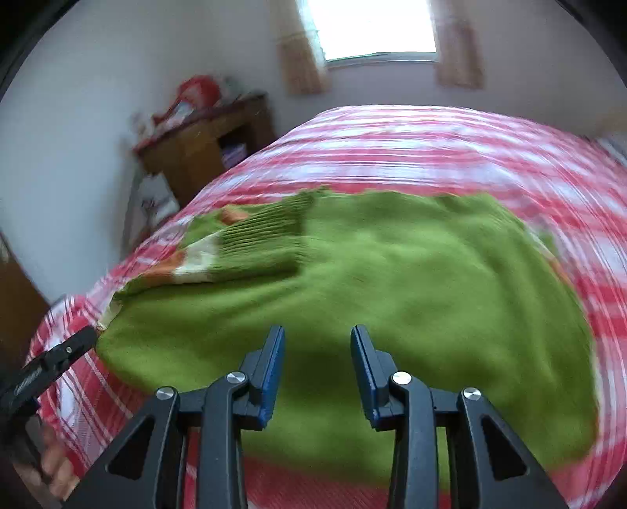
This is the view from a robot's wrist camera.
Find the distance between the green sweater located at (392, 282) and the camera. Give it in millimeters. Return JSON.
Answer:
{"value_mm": 171}
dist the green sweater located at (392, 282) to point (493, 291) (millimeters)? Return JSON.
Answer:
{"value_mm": 80}
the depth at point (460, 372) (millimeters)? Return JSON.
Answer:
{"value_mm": 108}
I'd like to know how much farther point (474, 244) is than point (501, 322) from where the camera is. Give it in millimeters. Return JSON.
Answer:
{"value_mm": 57}
